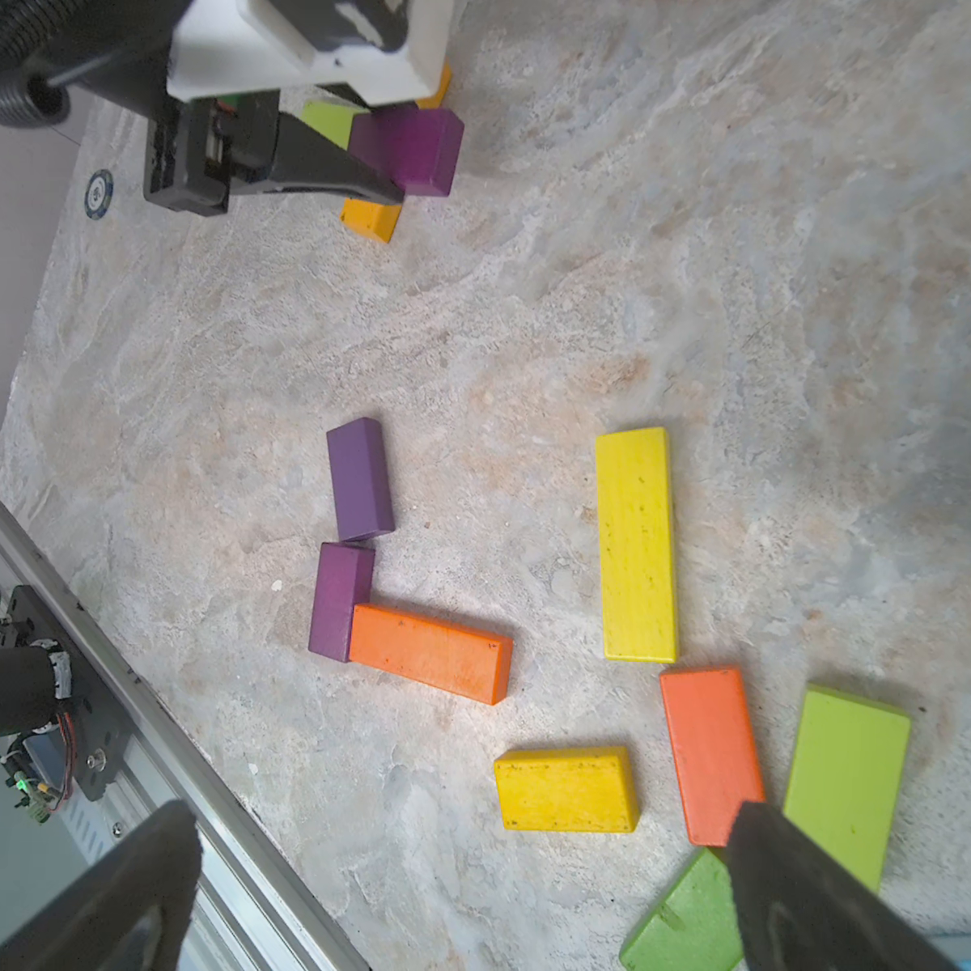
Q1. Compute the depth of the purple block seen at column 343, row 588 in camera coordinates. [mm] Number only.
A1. 307

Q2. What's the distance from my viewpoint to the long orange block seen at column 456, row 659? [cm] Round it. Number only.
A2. 27

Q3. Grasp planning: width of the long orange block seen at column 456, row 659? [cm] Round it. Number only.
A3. 3

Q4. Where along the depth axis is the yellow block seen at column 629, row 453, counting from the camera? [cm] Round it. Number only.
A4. 23

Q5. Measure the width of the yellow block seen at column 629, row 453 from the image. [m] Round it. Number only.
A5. 0.03

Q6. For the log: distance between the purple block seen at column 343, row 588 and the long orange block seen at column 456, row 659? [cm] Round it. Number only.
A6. 8

